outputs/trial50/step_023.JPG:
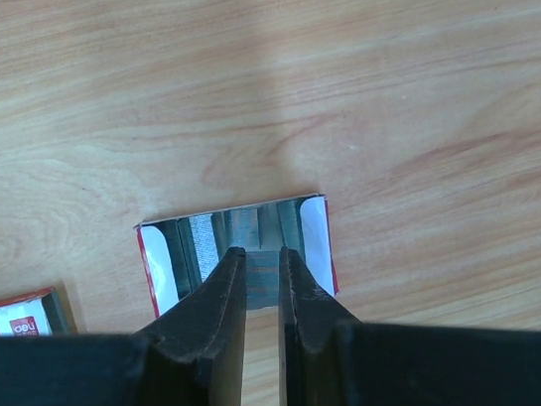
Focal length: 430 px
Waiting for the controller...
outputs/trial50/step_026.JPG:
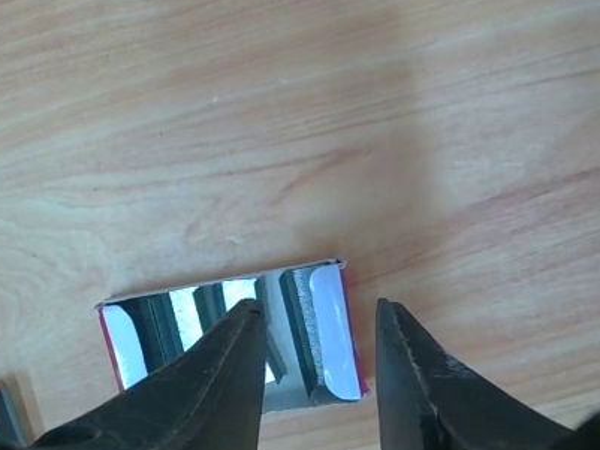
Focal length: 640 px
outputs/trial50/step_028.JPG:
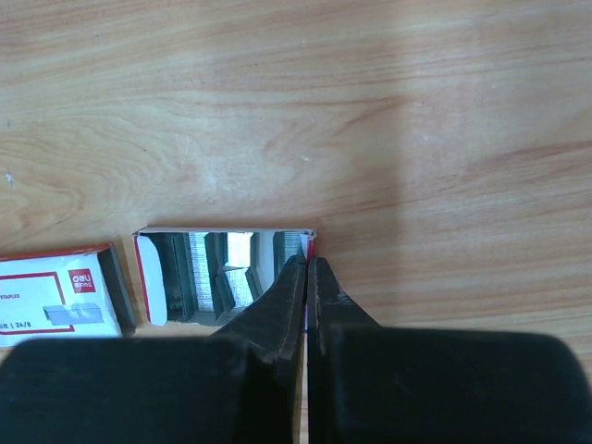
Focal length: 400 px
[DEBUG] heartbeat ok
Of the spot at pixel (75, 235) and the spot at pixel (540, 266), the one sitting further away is the spot at pixel (75, 235).
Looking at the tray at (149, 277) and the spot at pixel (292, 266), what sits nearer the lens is the spot at pixel (292, 266).
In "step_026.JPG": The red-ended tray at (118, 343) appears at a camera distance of 17.7 centimetres.
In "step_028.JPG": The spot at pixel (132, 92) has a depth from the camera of 14.4 centimetres.
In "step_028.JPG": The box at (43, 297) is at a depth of 16.3 centimetres.
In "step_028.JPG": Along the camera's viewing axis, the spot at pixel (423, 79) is 12.7 centimetres out.
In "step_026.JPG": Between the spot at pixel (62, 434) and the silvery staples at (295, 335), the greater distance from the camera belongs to the silvery staples at (295, 335).
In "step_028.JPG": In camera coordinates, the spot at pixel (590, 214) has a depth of 13.0 centimetres.
